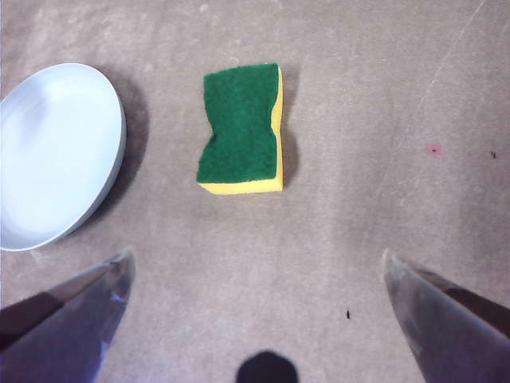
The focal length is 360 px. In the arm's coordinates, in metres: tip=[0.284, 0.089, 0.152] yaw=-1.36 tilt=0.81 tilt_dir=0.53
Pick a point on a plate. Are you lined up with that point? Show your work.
Plate: pixel (62, 133)
Going straight down, the gripper lands at: (319, 297)
Error right in the image ≈ -0.262 m
Error up in the image ≈ 0.172 m
Image right, in the arm's axes = (cos(yaw), sin(yaw)) = (cos(-1.36), sin(-1.36)) = (0.209, -0.978)
Image up, in the arm's axes = (-sin(yaw), cos(yaw)) = (0.978, 0.209)
Move = error right × image right + error up × image up = -0.262 × (0.209, -0.978) + 0.172 × (0.978, 0.209) = (0.113, 0.292) m
New position = tip + move = (0.284, 0.089) + (0.113, 0.292) = (0.397, 0.381) m
Distance to move = √(0.113² + 0.292²) = 0.313 m
Lined up (within 0.02 m)? 0.313 ≥ 0.02, so no
